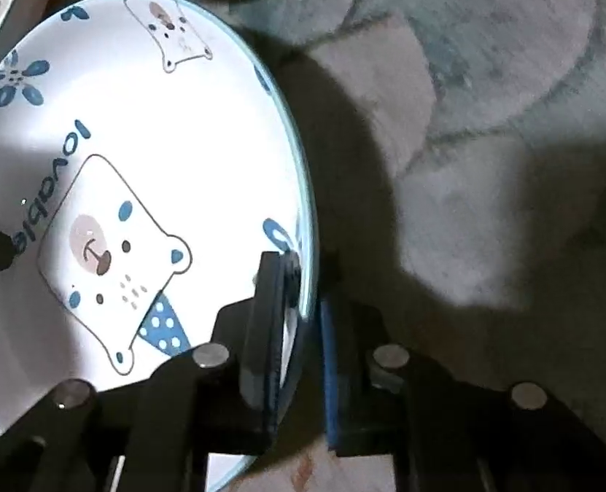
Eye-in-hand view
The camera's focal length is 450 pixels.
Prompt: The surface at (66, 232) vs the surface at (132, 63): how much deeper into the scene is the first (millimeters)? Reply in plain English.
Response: Close to 25 mm.

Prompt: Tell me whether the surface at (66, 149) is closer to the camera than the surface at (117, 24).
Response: No

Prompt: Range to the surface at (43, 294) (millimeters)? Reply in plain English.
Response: It's roughly 175 mm from the lens.

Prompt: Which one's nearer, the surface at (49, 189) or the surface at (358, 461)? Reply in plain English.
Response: The closer one is the surface at (358, 461).

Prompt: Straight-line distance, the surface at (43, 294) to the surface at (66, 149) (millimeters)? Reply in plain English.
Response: ~65 mm

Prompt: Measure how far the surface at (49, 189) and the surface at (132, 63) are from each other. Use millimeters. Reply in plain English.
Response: My estimate is 71 mm.

